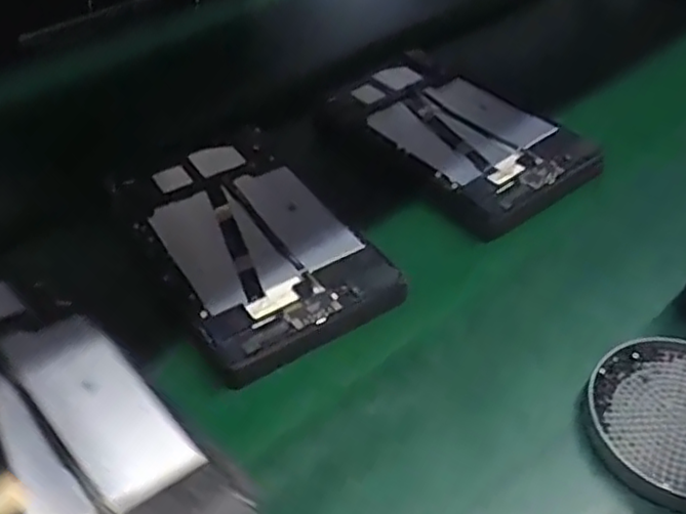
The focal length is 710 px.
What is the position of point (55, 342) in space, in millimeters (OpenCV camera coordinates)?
(-172, 51, 424)

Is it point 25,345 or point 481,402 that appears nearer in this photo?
point 25,345

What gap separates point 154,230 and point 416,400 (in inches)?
10.12

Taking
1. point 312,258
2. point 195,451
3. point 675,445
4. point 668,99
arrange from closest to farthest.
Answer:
1. point 195,451
2. point 675,445
3. point 312,258
4. point 668,99

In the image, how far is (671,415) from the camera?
0.447m

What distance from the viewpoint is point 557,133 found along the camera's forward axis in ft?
2.122

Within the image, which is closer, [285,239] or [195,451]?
[195,451]

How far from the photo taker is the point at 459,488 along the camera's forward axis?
44.2cm

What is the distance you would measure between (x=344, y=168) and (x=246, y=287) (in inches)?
7.09

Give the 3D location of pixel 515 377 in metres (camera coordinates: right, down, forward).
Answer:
(0.123, 0.086, 0.506)

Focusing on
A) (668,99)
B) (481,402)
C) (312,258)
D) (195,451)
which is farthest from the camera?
(668,99)

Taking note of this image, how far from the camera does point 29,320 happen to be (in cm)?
43.5

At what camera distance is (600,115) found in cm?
93.0

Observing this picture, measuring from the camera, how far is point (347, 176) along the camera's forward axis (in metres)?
0.656

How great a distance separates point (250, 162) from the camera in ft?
2.112

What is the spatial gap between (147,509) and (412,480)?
16.5 centimetres

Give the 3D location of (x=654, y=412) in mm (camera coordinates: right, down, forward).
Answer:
(197, 98, 447)

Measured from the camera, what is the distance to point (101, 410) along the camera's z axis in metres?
0.401

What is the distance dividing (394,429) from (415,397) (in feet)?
0.099

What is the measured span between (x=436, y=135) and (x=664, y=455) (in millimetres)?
359

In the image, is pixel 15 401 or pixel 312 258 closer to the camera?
pixel 15 401

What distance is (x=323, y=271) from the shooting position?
21.09 inches

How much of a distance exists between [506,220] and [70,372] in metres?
0.361
